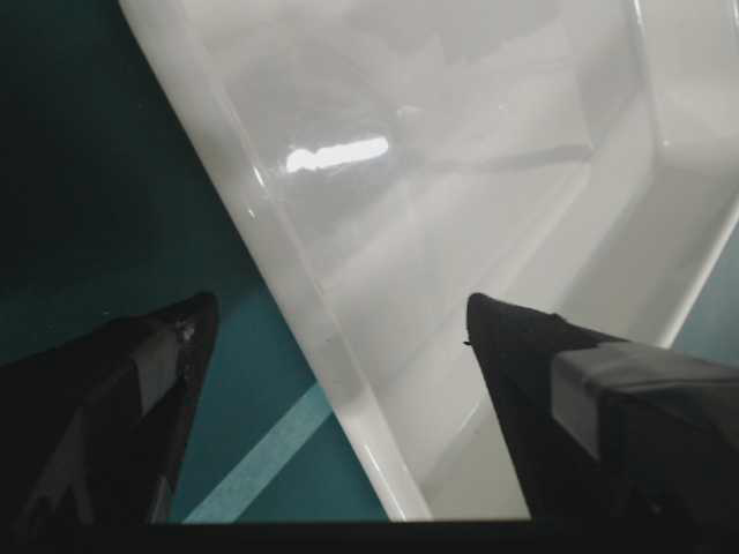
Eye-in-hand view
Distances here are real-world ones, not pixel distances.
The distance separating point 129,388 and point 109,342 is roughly 0.012m.
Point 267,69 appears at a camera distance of 0.171m.
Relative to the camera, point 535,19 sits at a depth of 0.258m.
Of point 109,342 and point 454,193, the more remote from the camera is point 454,193.
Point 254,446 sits 0.175m from the camera.
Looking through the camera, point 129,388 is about 0.104m away.
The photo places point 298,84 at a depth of 0.178m.
